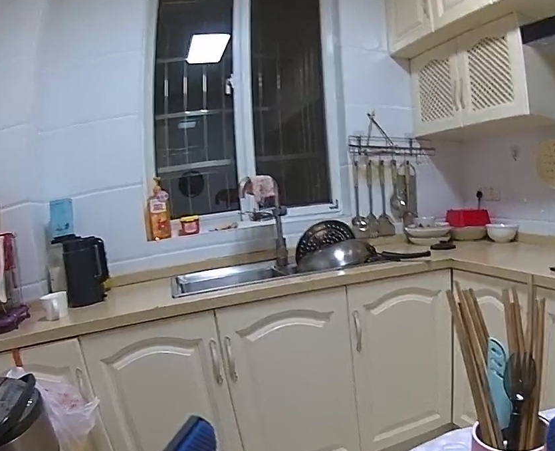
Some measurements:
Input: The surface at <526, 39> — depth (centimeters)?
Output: 103.7 cm.
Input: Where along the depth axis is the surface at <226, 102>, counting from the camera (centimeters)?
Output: 184.0 cm.
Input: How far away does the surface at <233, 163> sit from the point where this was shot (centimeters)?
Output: 186.2 cm.
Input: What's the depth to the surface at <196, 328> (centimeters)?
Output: 116.4 cm.
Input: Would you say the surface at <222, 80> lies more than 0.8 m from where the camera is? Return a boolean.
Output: True
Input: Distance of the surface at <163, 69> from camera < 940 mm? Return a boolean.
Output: False
